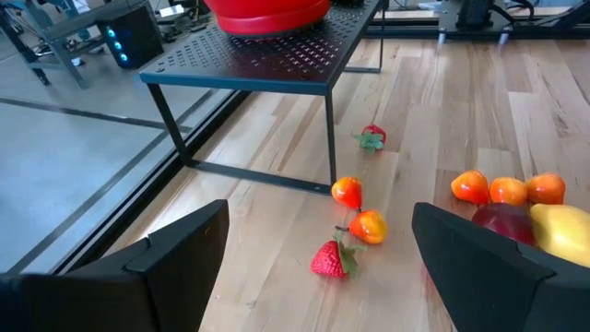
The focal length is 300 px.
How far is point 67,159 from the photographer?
1960mm

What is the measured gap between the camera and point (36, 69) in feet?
9.863

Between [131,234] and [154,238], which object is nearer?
[154,238]

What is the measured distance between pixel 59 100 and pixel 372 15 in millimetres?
3241

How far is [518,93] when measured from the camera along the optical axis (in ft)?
1.434

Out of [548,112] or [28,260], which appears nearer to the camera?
[548,112]

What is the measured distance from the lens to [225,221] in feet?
0.337

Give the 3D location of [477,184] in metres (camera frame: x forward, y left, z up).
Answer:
(0.294, -0.179, -0.016)

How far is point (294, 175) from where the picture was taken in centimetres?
37.2

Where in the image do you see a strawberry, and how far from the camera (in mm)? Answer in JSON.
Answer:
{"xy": [329, 260], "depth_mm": 255}

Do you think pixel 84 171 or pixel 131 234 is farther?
pixel 84 171

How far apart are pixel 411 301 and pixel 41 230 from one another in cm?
190.5

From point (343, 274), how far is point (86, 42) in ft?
12.279

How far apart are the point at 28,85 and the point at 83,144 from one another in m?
1.738

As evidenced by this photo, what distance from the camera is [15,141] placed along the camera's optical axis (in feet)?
7.323

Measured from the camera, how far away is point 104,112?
7.853 ft

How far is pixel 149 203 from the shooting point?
1.206 feet

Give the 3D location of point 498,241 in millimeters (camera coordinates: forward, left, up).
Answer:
(74, -51, -18)
